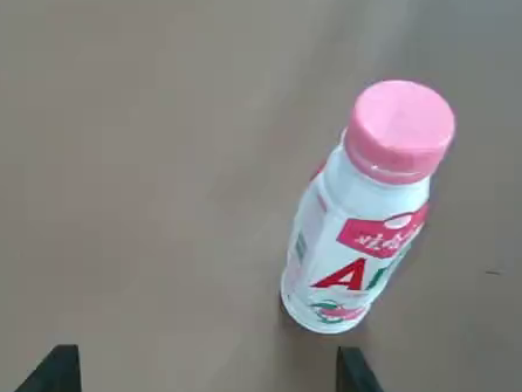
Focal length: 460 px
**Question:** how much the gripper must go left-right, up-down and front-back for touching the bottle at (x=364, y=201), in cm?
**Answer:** Right by 6 centimeters, up by 5 centimeters, forward by 5 centimeters.

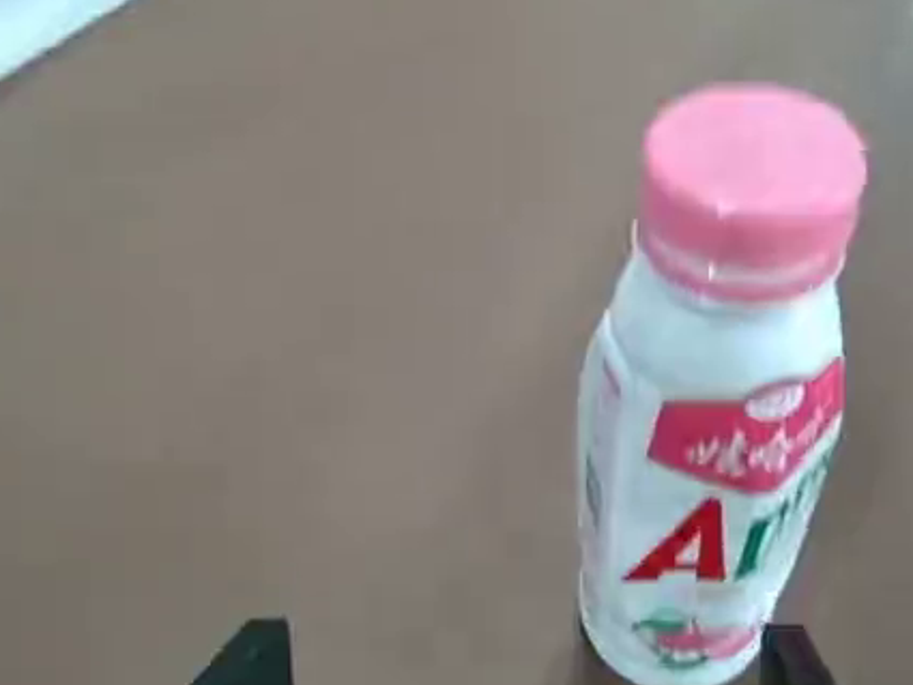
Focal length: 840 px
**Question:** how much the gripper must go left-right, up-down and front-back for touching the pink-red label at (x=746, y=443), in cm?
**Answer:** Right by 4 centimeters, up by 3 centimeters, forward by 2 centimeters.

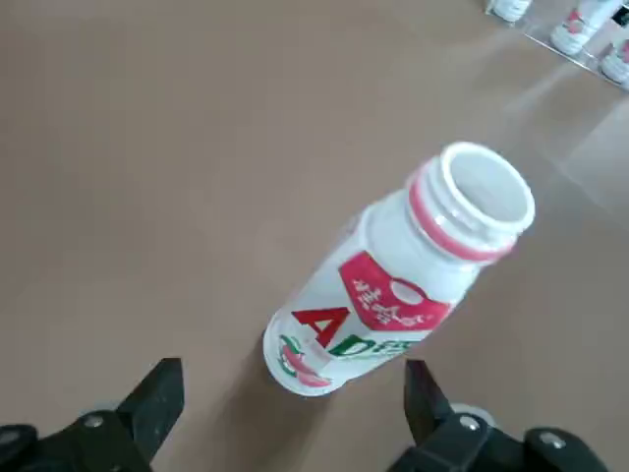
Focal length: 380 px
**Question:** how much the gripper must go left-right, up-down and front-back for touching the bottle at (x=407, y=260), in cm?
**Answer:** Right by 4 centimeters, up by 5 centimeters, back by 1 centimeter.

